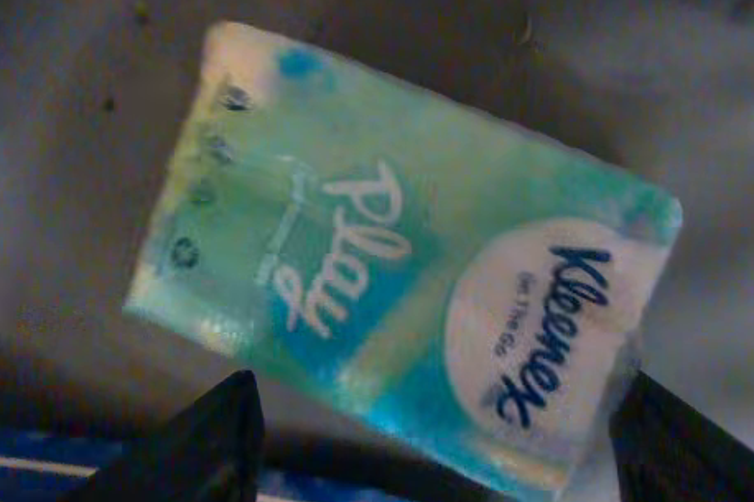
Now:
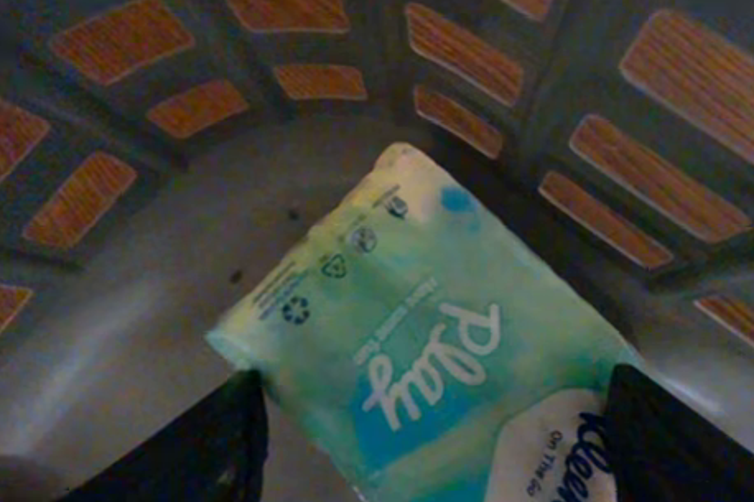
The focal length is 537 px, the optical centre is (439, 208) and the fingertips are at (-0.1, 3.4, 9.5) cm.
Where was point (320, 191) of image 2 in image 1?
out of view
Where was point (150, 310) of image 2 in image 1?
[22, 165]
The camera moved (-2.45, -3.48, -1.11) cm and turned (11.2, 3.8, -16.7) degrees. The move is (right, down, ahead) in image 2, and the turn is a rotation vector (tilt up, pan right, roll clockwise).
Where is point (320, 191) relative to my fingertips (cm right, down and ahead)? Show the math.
Same point in image 1: out of view, so can't triangulate
Depth ≈ 12.0 cm
Right of the camera = (x - centre x) · depth / focal length = (320 - 439) · 12.0 / 537 = -2.7 cm
Down from the camera = (y - centre y) · depth / focal length = (191 - 208) · 12.0 / 537 = -0.4 cm
Offset = (right, down, depth) - fingertips = (-2.7, -0.4, 12.0) - (-0.1, 3.4, 9.5) = (-2.6, -3.8, 2.5) cm
Between the fingers? no
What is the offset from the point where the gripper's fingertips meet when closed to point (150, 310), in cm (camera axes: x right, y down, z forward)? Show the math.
Same point in image 1: (22, 165)
Lens distortion: small
With the camera's turn undone = (22, 165) rotated by (-11.2, -3.8, 16.7) degrees = (-13, 141)
Disparity in y = 141 - 310 = -169 px
Pixels from centre = 141 - 208 = -67 px
Depth = (focal length · move down - pixels from centre · move ahead) / disparity = (537 · (-3.48) - (-67) · (-1.11)) / (-169) = (-1868.76 - 74.37) / (-169) = -1943.13 / (-169) = 11.5 cm
Right of the camera = (x - centre x) · depth / focal length = (150 - 439) · 11.5 / 537 = -6.2 cm
Down from the camera = (y - centre y) · depth / focal length = (310 - 208) · 11.5 / 537 = 2.2 cm
Offset = (right, down, depth) - fingertips = (-6.2, 2.2, 11.5) - (-0.1, 3.4, 9.5) = (-6.1, -1.2, 2.0) cm
Between the fingers? no
